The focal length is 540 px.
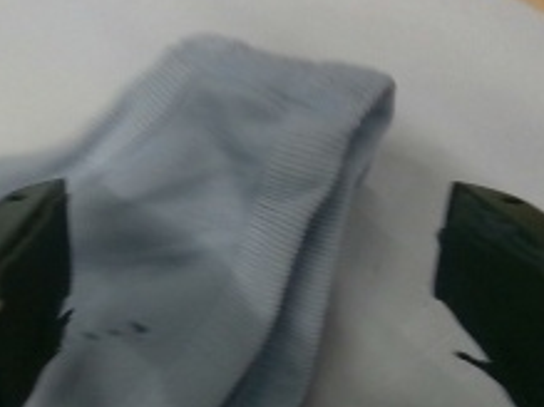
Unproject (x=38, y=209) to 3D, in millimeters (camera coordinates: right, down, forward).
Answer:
(-38, 1, 84)

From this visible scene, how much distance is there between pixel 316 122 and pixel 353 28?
72 millimetres

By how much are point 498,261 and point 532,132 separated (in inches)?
3.62

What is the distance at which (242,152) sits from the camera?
126 millimetres

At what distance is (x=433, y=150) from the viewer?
0.162m

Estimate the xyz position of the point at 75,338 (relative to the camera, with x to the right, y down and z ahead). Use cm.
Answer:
(-4.2, 2.9, 11.2)

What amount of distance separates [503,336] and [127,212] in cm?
8.1

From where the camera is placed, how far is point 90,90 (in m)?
0.166

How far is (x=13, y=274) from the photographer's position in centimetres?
7.0

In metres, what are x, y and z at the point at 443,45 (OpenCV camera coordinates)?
(0.053, -0.050, 0.176)

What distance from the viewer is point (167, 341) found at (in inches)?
4.25

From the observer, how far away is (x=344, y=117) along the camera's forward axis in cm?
11.8

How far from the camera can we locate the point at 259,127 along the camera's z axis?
0.408 ft

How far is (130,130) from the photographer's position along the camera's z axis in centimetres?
13.8

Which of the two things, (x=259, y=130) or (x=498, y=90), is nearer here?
(x=259, y=130)

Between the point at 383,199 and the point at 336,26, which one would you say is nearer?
the point at 383,199

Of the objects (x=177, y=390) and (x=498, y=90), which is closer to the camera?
(x=177, y=390)

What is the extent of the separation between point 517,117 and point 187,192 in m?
0.102

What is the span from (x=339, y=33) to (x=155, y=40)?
0.196 ft

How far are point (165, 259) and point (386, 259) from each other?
6.1cm

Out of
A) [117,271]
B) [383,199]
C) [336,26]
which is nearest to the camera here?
[117,271]

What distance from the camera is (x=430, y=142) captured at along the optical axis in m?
0.163

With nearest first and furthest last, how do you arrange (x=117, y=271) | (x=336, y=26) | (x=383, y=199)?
1. (x=117, y=271)
2. (x=383, y=199)
3. (x=336, y=26)
